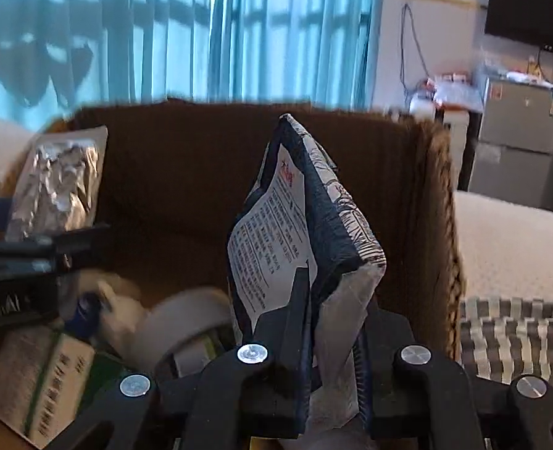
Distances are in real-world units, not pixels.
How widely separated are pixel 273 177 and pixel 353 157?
8.4cm

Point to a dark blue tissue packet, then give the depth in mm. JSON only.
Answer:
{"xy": [302, 243], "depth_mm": 116}

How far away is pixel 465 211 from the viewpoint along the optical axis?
1.413 feet

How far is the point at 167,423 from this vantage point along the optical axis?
0.070 meters

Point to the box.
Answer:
[431,200]

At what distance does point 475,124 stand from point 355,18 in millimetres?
891

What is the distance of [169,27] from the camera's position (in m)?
1.599

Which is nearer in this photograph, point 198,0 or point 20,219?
point 20,219

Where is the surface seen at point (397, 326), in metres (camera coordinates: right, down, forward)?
(0.030, 0.027, 0.093)

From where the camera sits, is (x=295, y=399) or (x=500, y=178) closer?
(x=295, y=399)

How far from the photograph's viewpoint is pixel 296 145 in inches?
4.88

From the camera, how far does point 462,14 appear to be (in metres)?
1.524

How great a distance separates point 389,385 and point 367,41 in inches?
81.11

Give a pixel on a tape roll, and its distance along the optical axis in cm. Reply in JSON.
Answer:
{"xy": [184, 330], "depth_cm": 19.8}

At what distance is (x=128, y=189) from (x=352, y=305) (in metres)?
0.237

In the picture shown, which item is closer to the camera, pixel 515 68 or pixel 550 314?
pixel 550 314

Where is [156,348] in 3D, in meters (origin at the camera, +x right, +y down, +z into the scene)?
(-0.066, 0.067, 0.192)

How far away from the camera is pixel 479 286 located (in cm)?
29.0

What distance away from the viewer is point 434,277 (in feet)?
0.464

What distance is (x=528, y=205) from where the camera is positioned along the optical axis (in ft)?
4.931
